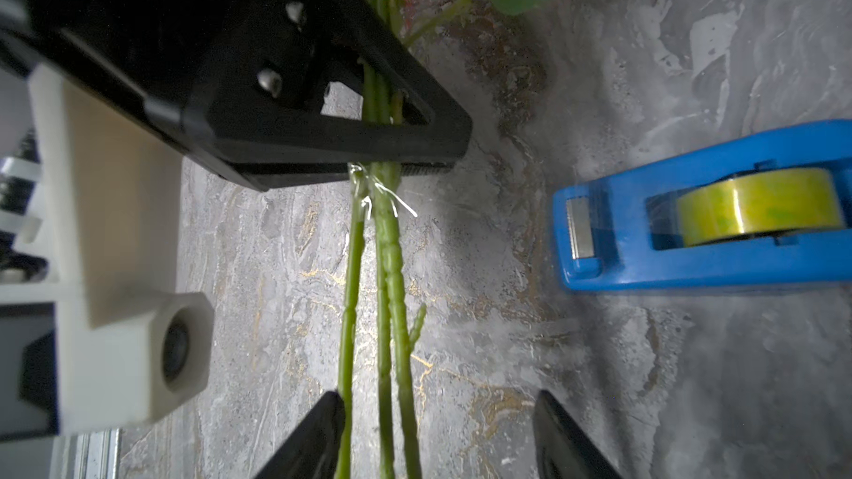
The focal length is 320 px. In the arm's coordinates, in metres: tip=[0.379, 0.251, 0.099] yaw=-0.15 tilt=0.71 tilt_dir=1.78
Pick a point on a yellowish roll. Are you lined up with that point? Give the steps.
Yellowish roll: pixel (784, 199)
Going straight down, the gripper lands at: (483, 358)
Error right in the image ~ 0.109 m
Error up in the image ~ 0.062 m
Image right, in the arm's axes = (cos(yaw), sin(yaw)) = (cos(-0.15), sin(-0.15)) = (0.989, -0.149)
Image up, in the arm's axes = (-sin(yaw), cos(yaw)) = (0.149, 0.989)
Move = error right * image right + error up * image up = 0.109 * (0.989, -0.149) + 0.062 * (0.149, 0.989) = (0.117, 0.045) m
New position = tip + move = (0.379, 0.251) + (0.117, 0.045) = (0.496, 0.296) m
Distance to move = sqrt(0.117**2 + 0.045**2) = 0.125 m
Lined up (within 0.02 m)? 0.125 >= 0.02, so no
